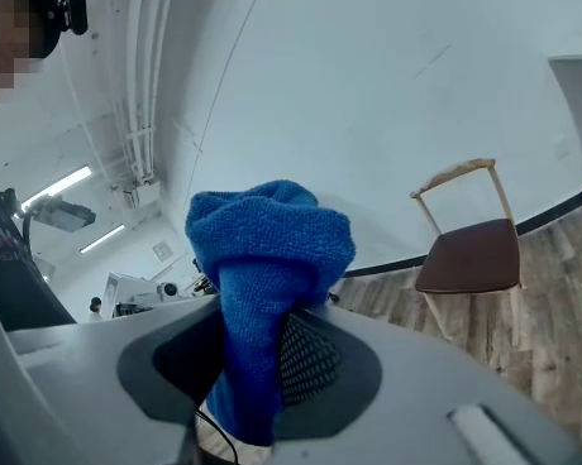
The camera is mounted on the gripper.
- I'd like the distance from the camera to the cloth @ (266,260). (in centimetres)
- Looks like 8.5 cm.
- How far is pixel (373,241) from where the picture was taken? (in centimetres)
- 147.9 cm or so.
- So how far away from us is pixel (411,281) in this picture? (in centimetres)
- About 129.8 cm.
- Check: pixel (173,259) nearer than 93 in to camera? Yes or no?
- No
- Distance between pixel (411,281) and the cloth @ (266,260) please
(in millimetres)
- It comes to 1537 mm.
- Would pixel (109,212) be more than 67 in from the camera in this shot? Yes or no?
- Yes
